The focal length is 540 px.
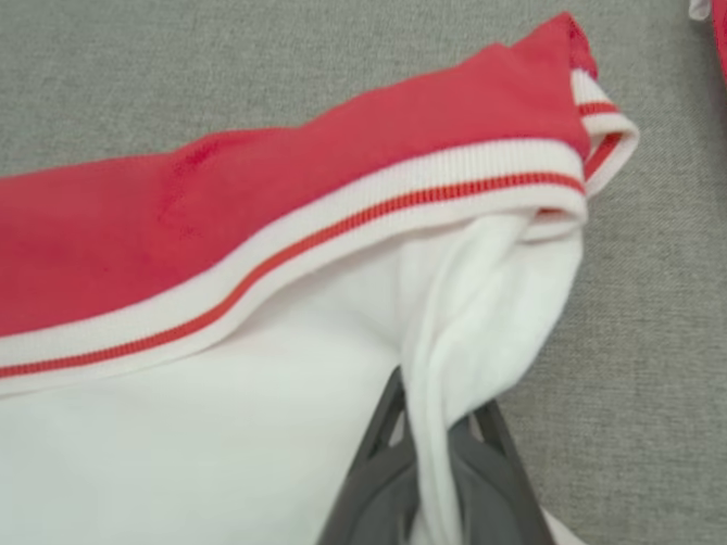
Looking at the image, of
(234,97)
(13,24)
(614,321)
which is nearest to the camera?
(614,321)

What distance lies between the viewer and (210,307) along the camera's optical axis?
128mm

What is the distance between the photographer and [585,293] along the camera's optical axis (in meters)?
0.145

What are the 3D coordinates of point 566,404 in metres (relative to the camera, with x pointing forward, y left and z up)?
(0.131, -0.052, -0.034)

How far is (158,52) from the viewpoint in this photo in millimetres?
217

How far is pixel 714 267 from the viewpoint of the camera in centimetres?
14.3

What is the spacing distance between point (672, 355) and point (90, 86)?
21.5 centimetres

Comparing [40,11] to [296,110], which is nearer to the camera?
[296,110]

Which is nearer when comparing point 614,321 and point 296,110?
point 614,321

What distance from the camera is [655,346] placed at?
0.444 feet

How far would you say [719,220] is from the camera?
0.150 m

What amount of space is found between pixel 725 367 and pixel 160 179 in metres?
0.167

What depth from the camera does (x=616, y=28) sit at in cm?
19.4

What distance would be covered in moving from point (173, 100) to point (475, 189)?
144mm

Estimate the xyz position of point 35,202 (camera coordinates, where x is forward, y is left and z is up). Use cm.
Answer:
(17.2, 9.6, 2.0)

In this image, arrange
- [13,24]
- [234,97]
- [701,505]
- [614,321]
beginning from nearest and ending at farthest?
[701,505], [614,321], [234,97], [13,24]

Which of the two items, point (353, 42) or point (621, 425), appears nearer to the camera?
point (621, 425)

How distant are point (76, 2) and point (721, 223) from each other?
260 mm

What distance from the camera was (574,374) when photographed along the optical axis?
13.5 cm

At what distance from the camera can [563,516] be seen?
4.73 inches

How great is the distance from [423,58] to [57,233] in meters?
0.130

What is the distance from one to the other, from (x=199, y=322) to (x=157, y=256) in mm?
33

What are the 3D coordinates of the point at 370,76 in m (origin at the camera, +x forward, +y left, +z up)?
(0.195, -0.003, 0.068)
